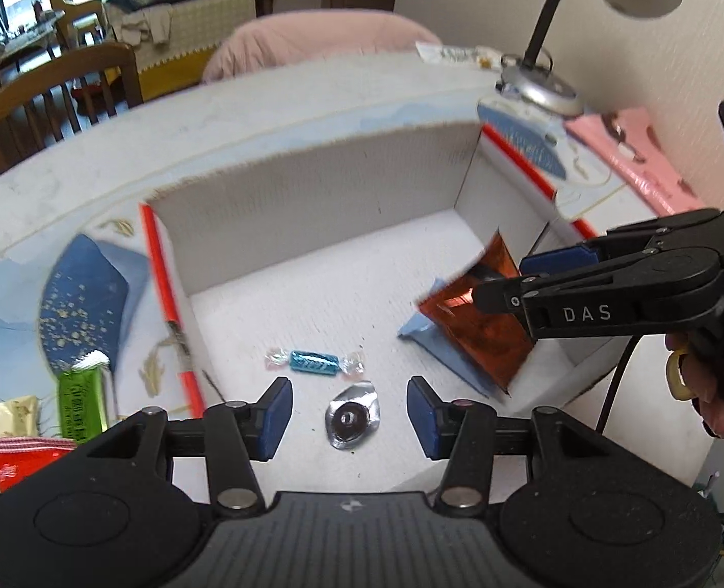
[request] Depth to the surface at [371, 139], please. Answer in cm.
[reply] 26.3
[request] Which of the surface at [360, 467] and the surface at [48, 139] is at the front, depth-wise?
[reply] surface at [360, 467]
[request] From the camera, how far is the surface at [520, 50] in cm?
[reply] 73.9
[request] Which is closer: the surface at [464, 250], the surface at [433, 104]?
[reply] surface at [464, 250]
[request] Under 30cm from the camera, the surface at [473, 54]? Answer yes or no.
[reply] no
